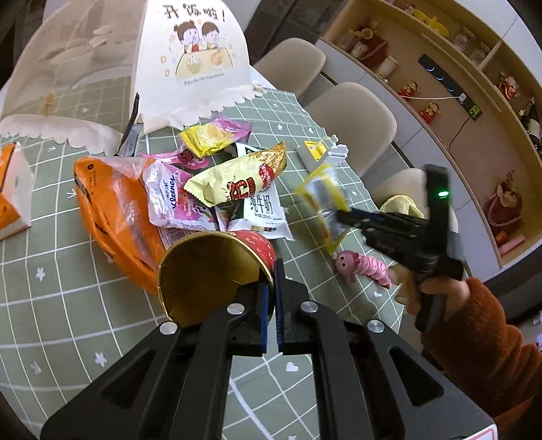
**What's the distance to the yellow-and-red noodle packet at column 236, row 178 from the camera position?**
about 220 mm

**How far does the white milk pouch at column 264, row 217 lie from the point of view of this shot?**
about 248 mm

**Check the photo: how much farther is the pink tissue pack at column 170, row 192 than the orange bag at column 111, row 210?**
about 42 mm

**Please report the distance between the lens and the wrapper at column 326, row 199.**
about 274 mm

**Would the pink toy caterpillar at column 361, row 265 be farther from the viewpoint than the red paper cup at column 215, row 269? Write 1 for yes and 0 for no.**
1

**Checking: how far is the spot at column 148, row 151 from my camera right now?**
about 251 mm

